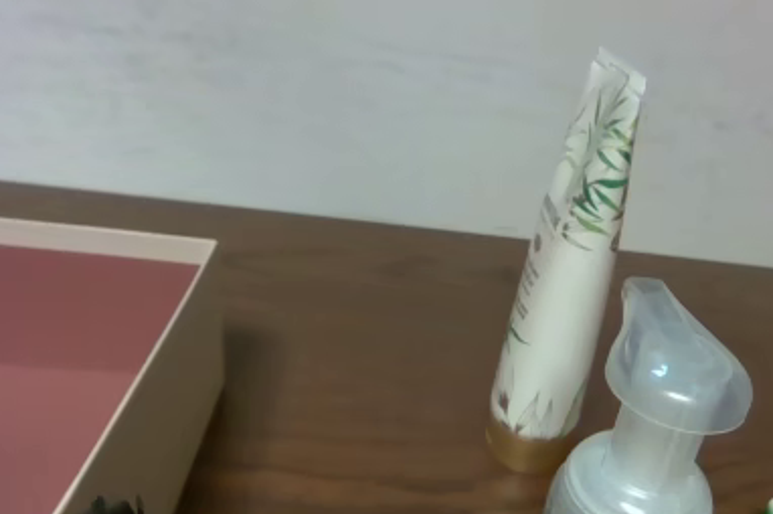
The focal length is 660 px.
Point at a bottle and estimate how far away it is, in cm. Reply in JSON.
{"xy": [628, 504], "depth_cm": 16.6}
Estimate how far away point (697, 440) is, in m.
0.159
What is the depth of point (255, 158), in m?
0.577
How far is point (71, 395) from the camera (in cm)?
35.5
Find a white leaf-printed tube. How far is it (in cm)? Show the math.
Location: (557, 314)
Edges: (519, 471), (619, 60)
Size in pixels = √((619 − 519)² + (471 − 60)²) = 423 px
Real size ≈ 20.7 cm
Distance from the camera = focal length × real size / size in pixels = 660 × 20.7 / 423 = 32.3 cm
